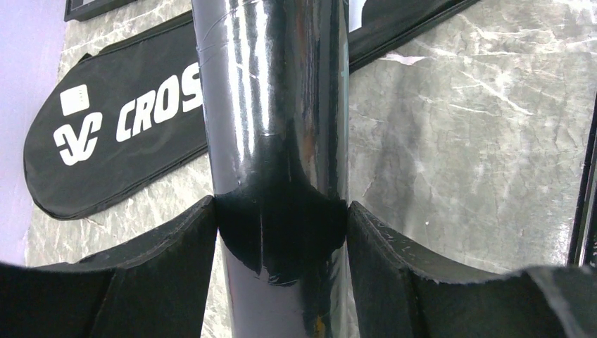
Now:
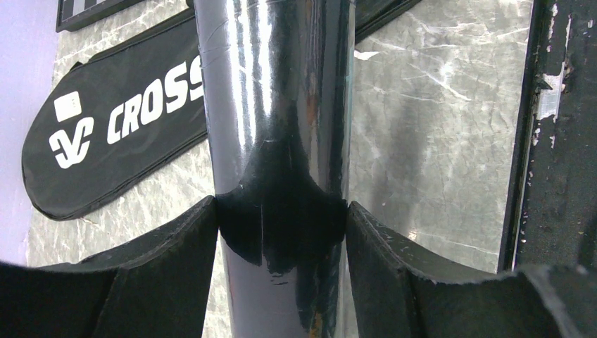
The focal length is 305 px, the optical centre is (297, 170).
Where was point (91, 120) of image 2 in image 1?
[99, 115]
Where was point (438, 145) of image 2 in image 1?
[492, 162]
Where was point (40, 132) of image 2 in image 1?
[44, 126]
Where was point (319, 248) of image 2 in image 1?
moved
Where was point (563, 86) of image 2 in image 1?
out of view
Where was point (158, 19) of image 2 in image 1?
[175, 11]
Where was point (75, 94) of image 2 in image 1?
[83, 87]
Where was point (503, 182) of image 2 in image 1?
[568, 207]
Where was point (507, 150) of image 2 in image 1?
[575, 171]
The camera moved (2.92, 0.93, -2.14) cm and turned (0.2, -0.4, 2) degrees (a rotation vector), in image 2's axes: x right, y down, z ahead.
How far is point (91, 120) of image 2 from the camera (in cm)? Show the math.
In image 1: (99, 115)
Lens distortion: small
Corrected for the turn = (99, 115) rotated by (-0.2, 0.4, -2) degrees = (100, 123)
Shift in x = 100 − 91 = 9 px, too small to triangulate
Depth ≈ 45.7 cm
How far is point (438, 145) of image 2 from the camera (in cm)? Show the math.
In image 1: (492, 162)
Lens distortion: small
Corrected for the turn = (492, 162) rotated by (-0.2, 0.4, -2) degrees = (495, 156)
Shift in x = 495 − 438 = 57 px
Pixels from centre = 495 − 297 = 198 px
Depth = (focal length × move right − pixels from centre × move ahead) ÷ shift = (305 × 2.92 − 198 × (-2.14)) ÷ 57 = (890.6 − (-423.72)) ÷ 57 = 1314.32 ÷ 57 = 23.1 cm
